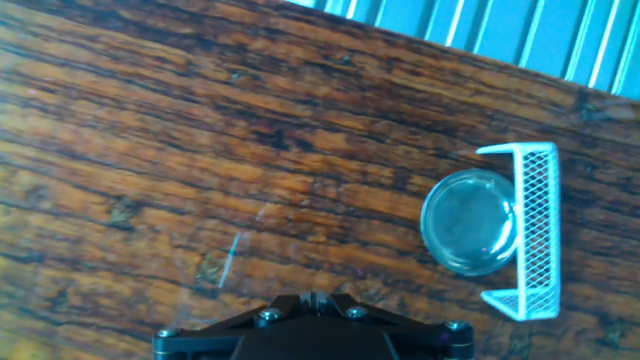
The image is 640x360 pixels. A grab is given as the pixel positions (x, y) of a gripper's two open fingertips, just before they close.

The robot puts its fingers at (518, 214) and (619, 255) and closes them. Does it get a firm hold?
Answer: No

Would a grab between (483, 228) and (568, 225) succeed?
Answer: Yes

